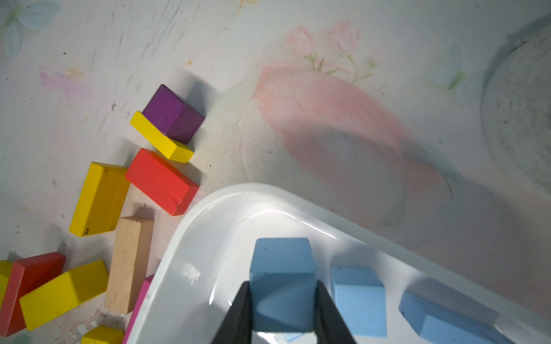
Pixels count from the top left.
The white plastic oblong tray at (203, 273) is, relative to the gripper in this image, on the left.
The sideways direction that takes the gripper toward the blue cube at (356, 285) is right.
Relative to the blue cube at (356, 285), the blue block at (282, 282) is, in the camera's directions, 4.8 cm left, 2.1 cm up and 3.7 cm back.
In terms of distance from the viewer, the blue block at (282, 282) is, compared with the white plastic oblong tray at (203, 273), closer.
